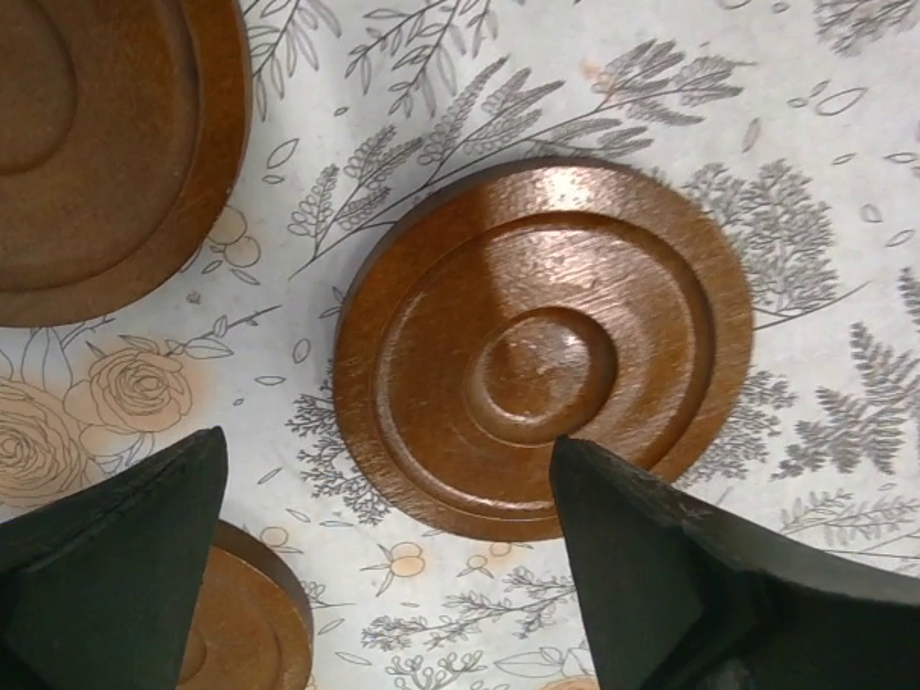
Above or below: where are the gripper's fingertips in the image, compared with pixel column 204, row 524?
above
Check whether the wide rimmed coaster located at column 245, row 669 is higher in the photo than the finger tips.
no
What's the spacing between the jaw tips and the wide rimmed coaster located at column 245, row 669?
0.115 metres
